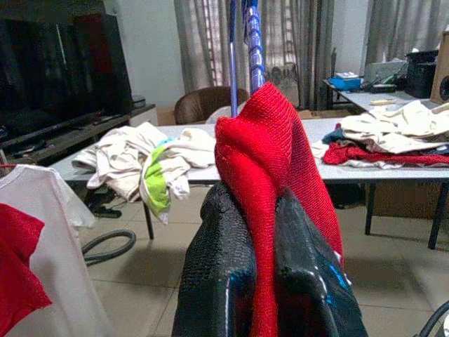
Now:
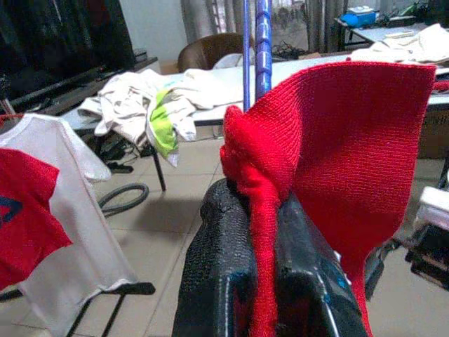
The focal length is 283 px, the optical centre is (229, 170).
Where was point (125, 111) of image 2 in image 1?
[120, 165]
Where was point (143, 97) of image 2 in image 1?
[139, 152]
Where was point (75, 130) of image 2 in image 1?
[67, 180]
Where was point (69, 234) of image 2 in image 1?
[47, 292]
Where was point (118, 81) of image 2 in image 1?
[115, 135]
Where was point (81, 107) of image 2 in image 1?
[76, 158]
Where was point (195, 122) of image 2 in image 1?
[189, 181]
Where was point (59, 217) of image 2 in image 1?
[39, 273]
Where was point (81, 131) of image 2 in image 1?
[72, 182]
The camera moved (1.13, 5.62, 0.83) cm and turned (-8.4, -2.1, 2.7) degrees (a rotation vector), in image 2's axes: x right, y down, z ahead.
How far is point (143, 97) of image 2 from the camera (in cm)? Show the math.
In image 1: (139, 152)
Lens distortion: small
With the camera's turn undone = (139, 152) rotated by (8.4, 2.1, -2.7) degrees = (147, 114)
Disparity in y = 114 - 97 = 17 px
Pixels from centre = 114 - 170 = -56 px
Depth = (focal length * move down - pixels from centre * move ahead) / disparity = (283 * 5.62 - (-56) * 0.83) / 17 = (1590.46 - (-46.48)) / 17 = 1636.94 / 17 = 96.3 cm
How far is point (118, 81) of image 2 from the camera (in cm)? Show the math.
In image 1: (115, 135)
Lens distortion: small
With the camera's turn undone = (115, 135) rotated by (8.4, 2.1, -2.7) degrees = (121, 98)
Disparity in y = 98 - 81 = 17 px
Pixels from centre = 98 - 170 = -72 px
Depth = (focal length * move down - pixels from centre * move ahead) / disparity = (283 * 5.62 - (-72) * 0.83) / 17 = (1590.46 - (-59.76)) / 17 = 1650.22 / 17 = 97.1 cm
